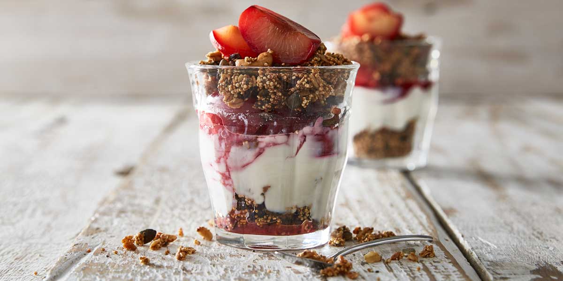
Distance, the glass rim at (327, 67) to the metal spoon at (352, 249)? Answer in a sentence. A string stretched from the glass rim at (327, 67) to the metal spoon at (352, 249) would measure 9.0 cm.
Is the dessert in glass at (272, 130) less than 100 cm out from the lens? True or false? True
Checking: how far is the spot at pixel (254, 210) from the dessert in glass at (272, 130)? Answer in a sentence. A straight line from the spot at pixel (254, 210) to the dessert in glass at (272, 130) would be 4.3 cm long.
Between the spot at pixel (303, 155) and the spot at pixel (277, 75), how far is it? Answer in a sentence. The real-world distance between the spot at pixel (277, 75) and the spot at pixel (303, 155) is approximately 4.2 cm.
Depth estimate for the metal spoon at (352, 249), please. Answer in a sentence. The z-distance from the camera to the metal spoon at (352, 249) is 42.5 cm.
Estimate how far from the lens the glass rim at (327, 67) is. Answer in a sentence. The range from the camera to the glass rim at (327, 67) is 41.3 cm.
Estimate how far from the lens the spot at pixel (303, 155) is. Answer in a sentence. The z-distance from the camera to the spot at pixel (303, 155) is 42.1 cm.
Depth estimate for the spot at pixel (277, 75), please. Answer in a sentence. The spot at pixel (277, 75) has a depth from the camera of 40.7 cm.
